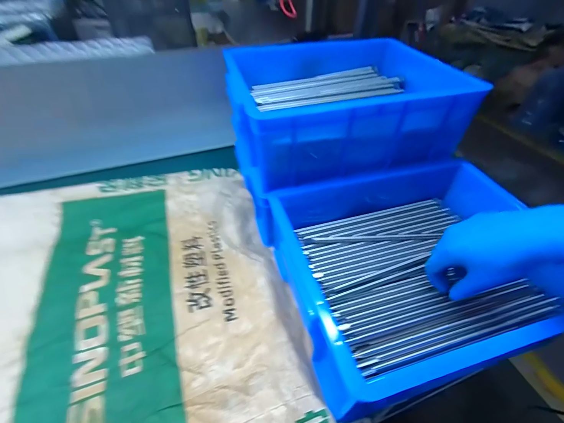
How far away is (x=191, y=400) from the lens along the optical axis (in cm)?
31.6

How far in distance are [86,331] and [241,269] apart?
0.218 meters

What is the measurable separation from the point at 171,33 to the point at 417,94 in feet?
8.625

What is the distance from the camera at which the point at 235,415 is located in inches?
12.00

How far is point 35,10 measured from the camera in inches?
66.20

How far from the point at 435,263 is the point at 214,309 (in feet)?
0.947

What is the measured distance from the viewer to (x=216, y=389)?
0.316 m

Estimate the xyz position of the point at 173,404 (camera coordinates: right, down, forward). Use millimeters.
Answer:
(-125, 222, 317)

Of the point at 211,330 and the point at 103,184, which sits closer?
the point at 211,330

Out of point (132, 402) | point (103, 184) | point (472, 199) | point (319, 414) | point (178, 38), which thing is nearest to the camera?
point (319, 414)

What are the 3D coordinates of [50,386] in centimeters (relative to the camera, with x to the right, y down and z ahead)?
(-27.2, 20.6, 32.4)

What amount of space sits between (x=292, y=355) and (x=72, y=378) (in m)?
0.267

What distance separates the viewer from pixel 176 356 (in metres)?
0.344

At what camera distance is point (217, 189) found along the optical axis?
57.2cm

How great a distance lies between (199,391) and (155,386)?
57mm

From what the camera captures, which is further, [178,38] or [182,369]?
[178,38]

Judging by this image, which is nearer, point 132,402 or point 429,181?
point 132,402

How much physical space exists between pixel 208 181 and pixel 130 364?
36.1 centimetres

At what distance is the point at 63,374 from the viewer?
1.094 ft

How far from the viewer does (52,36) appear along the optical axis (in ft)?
5.079

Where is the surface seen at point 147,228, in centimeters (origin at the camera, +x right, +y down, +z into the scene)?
(-24.3, 3.0, 49.7)

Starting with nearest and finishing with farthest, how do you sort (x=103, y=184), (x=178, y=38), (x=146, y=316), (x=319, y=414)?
(x=319, y=414)
(x=146, y=316)
(x=103, y=184)
(x=178, y=38)

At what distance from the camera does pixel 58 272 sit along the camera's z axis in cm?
41.3
